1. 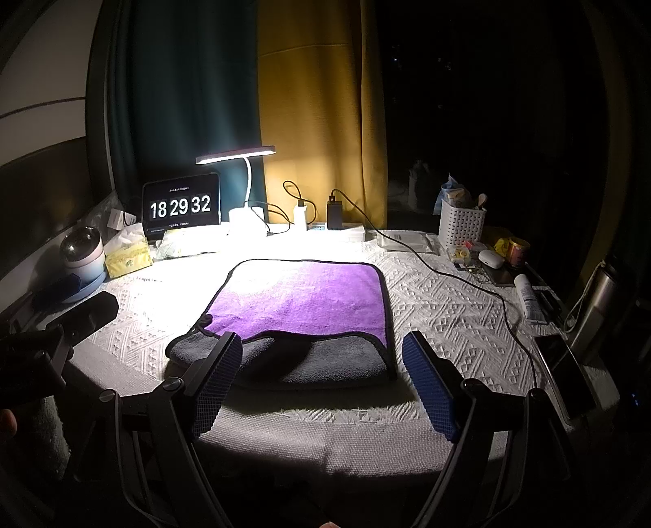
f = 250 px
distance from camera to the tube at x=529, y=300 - 34.4 centimeters.
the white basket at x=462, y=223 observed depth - 52.8 centimeters.
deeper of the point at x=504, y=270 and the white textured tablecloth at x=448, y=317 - The point at x=504, y=270.
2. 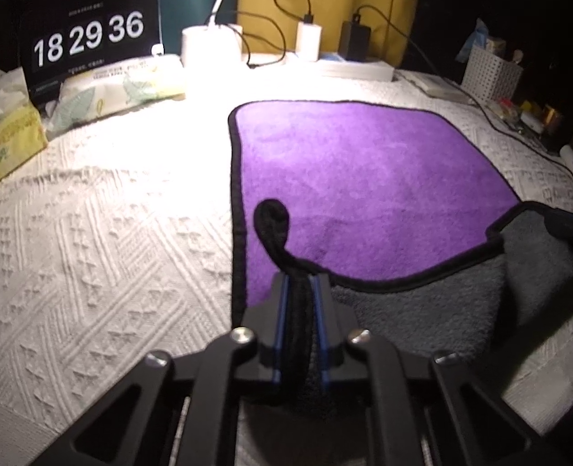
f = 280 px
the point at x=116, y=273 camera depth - 14.7 centimeters.
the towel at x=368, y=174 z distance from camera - 22.1 centimeters.
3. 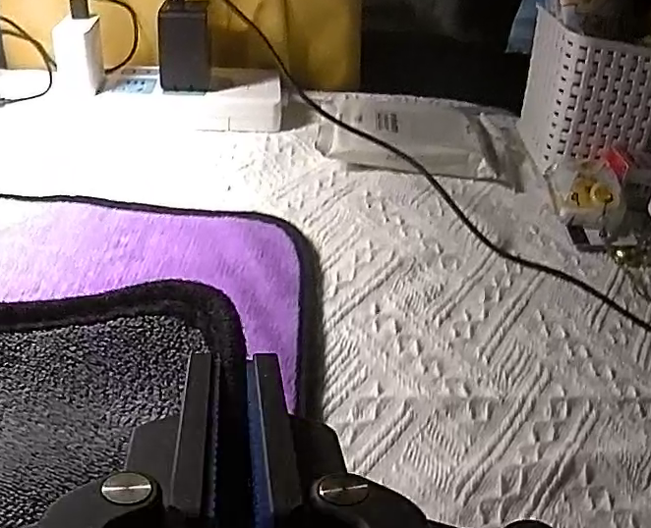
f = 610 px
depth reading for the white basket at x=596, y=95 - 39.9 centimeters.
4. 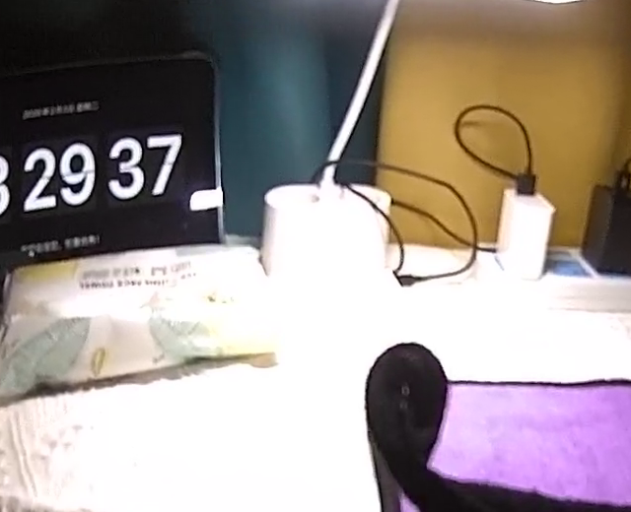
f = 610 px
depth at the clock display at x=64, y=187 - 42.7 centimeters.
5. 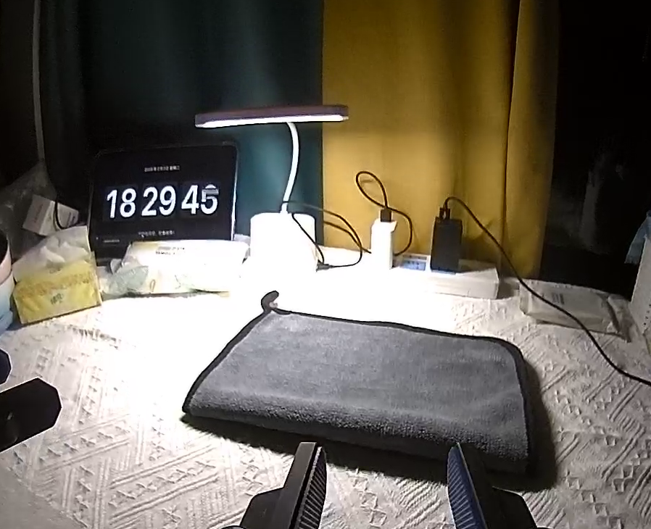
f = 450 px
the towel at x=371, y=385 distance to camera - 38.9 centimeters.
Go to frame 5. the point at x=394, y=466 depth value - 31.2 centimeters.
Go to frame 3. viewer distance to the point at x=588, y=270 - 35.9 centimeters.
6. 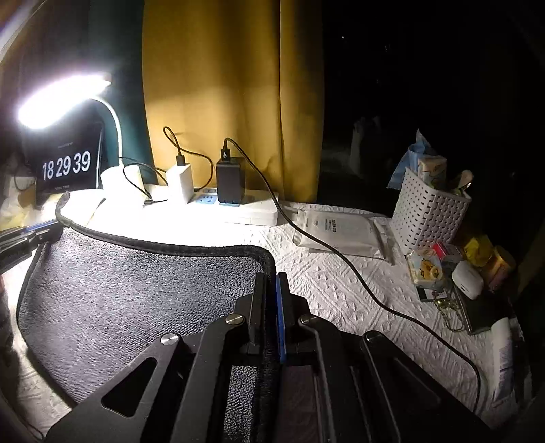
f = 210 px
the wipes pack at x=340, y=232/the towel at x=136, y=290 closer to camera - The towel.
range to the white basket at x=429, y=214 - 23.2 centimeters.
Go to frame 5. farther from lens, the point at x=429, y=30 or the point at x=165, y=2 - The point at x=165, y=2.
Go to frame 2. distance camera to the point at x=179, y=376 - 6.8 centimeters.
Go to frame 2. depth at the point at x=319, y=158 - 23.0 centimeters.
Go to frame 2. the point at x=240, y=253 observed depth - 16.4 centimeters.
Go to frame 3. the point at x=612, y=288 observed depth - 34.4 centimeters.
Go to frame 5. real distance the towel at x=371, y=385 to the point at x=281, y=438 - 9.6 centimeters.
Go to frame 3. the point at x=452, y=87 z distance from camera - 52.8 centimeters.
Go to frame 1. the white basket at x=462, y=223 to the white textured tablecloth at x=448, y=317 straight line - 28.2 centimeters.
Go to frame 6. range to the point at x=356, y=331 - 18.0 centimeters.
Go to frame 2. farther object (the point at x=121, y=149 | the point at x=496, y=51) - The point at x=496, y=51.
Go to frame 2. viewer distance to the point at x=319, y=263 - 16.3 centimeters.
